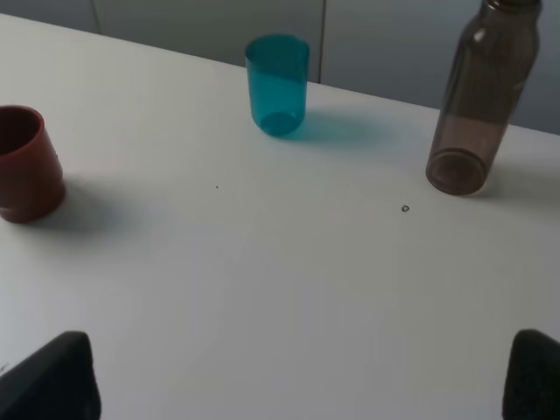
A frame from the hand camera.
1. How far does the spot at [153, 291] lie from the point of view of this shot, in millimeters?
381 millimeters
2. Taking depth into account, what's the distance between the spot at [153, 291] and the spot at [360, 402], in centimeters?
16.1 centimeters
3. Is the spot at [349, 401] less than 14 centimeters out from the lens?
No
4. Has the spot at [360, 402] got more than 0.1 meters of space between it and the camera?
Yes
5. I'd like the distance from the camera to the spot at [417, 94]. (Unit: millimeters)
663 millimeters
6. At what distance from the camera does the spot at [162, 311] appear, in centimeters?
36.9 centimeters
